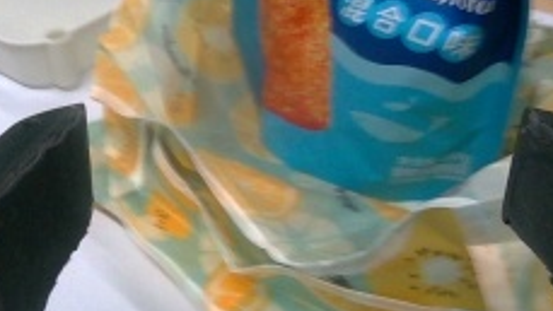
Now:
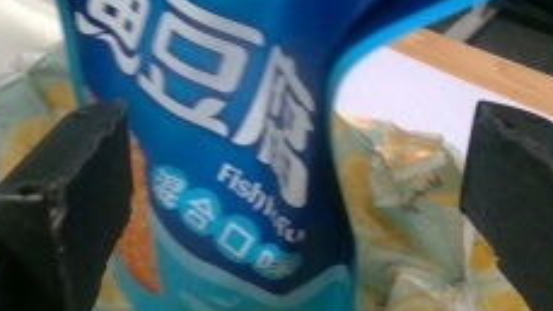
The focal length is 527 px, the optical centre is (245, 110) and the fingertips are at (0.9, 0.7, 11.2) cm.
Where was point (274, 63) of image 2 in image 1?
out of view
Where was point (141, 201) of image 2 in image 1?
[320, 34]
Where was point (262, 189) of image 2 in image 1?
out of view
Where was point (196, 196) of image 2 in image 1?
[384, 7]
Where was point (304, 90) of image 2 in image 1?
out of view
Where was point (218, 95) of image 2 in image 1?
out of view
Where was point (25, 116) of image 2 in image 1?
out of view
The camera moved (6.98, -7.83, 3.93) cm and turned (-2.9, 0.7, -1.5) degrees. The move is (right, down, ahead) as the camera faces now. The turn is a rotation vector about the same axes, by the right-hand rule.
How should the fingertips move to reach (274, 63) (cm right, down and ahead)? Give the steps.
Match in image 1: out of view, so can't triangulate
Depth: about 14.8 cm
Right of the camera = (x - centre x) * depth / focal length = (274 - 245) * 14.8 / 527 = 0.8 cm
Down from the camera = (y - centre y) * depth / focal length = (63 - 110) * 14.8 / 527 = -1.3 cm
Offset = (right, down, depth) - fingertips = (0.8, -1.3, 14.8) - (0.9, 0.7, 11.2) = (-0.1, -2.0, 3.6) cm
Would the fingertips close on that exact spot? no
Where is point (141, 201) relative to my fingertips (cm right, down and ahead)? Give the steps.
Match in image 1: (320, 34)
Lens distortion: small
With the camera's turn undone = (320, 34) rotated by (2.9, -0.7, 1.5) degrees = (316, 9)
Disparity in y = 9 - 201 = -192 px
Pixels from centre = 9 - 110 = -101 px
Depth = (focal length * move down - pixels from centre * move ahead) / disparity = (527 * (-7.83) - (-101) * 3.93) / (-192) = (-4126.41 - (-396.93)) / (-192) = -3729.48 / (-192) = 19.4 cm
Right of the camera = (x - centre x) * depth / focal length = (141 - 245) * 19.4 / 527 = -3.8 cm
Down from the camera = (y - centre y) * depth / focal length = (201 - 110) * 19.4 / 527 = 3.3 cm
Offset = (right, down, depth) - fingertips = (-3.8, 3.3, 19.4) - (0.9, 0.7, 11.2) = (-4.7, 2.6, 8.2) cm
Would the fingertips close on that exact spot? no
